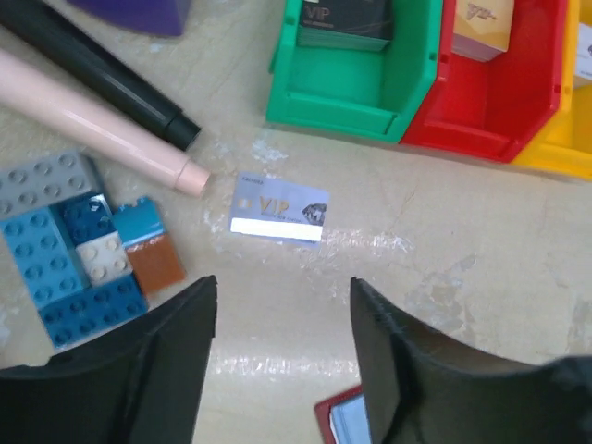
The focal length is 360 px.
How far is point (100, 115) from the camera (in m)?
0.26
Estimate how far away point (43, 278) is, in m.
0.24
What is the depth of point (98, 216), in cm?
27.1
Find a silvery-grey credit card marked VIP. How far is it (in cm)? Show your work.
Location: (274, 208)
Endpoints: (233, 200), (324, 218)
Apparent size = √((324 - 233)² + (218 - 200)²) = 93 px
True size ≈ 8.4 cm
Depth = focal length × true size / apparent size = 360 × 8.4 / 93 = 32.5 cm
